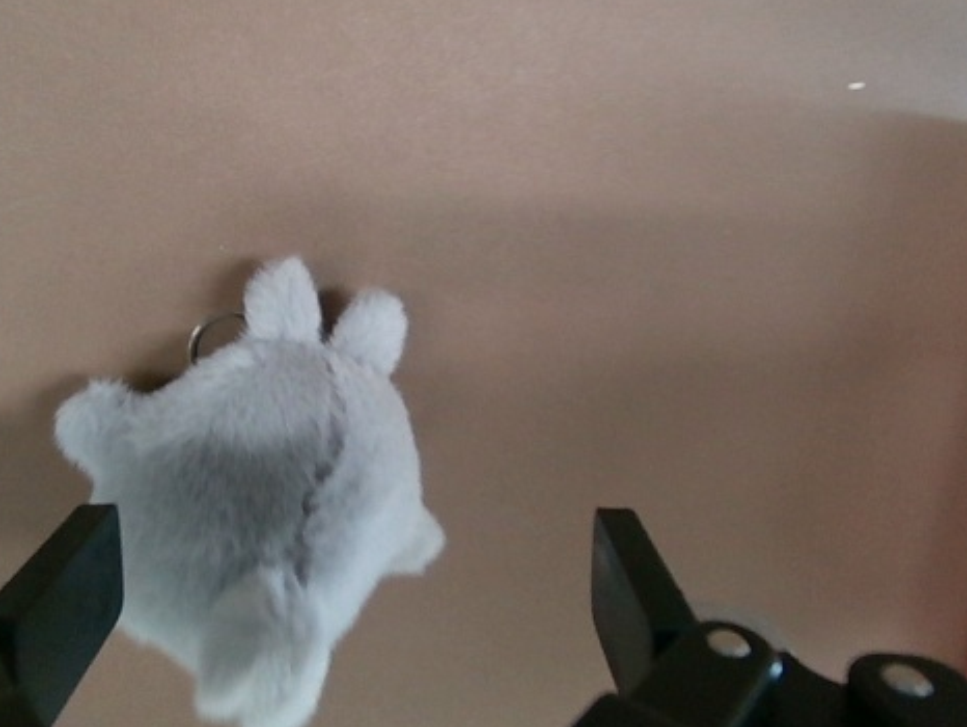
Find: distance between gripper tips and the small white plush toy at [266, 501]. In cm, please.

4.1

